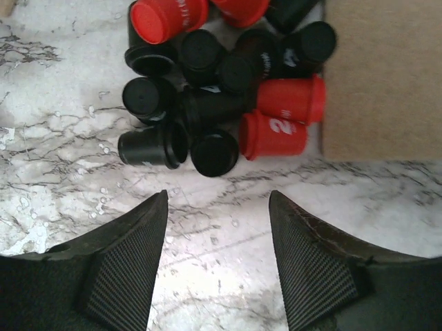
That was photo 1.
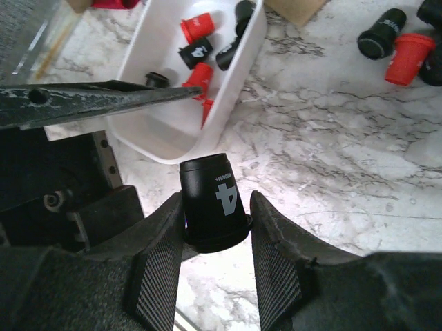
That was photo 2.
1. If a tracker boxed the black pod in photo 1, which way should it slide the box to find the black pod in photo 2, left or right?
right
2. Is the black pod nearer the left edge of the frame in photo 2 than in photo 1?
no
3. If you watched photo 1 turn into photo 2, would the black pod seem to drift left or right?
right
